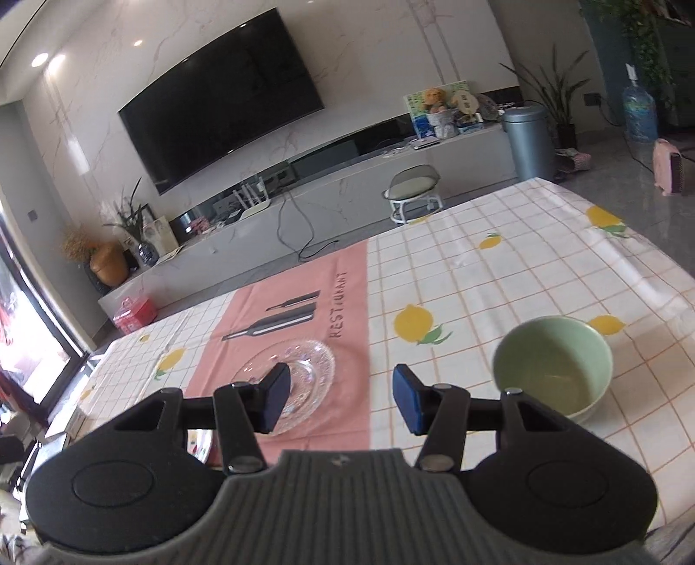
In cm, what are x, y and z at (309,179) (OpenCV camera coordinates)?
(-19.5, -66.5, 182.8)

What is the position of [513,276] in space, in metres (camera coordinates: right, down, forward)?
(0.210, -0.020, 0.363)

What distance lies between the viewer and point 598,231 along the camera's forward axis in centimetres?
34.3

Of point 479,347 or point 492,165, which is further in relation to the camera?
point 492,165

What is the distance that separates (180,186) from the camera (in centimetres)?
188.2

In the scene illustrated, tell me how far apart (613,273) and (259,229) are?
68.18 inches

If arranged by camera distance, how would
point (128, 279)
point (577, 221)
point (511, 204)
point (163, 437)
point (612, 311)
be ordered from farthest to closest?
point (128, 279)
point (511, 204)
point (577, 221)
point (612, 311)
point (163, 437)

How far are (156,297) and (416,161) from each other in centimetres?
189.7

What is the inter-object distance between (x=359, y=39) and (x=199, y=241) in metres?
1.53

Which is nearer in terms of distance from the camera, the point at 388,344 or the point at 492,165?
the point at 388,344

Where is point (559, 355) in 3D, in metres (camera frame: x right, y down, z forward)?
(0.177, 0.051, 0.220)

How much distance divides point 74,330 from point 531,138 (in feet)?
10.90

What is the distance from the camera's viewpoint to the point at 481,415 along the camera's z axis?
0.08m

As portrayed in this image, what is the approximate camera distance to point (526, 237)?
0.41 m

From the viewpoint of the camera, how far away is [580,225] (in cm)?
37.5

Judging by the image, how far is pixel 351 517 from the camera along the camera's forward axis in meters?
0.04

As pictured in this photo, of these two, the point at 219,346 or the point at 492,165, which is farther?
the point at 492,165

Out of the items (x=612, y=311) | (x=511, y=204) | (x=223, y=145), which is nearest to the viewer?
(x=612, y=311)

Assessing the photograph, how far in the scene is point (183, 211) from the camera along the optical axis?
1.98 m

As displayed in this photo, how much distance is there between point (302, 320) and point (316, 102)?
4.964 feet

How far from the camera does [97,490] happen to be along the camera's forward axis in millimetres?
40

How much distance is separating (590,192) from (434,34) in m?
1.19

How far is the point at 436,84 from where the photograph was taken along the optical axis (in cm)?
152.0
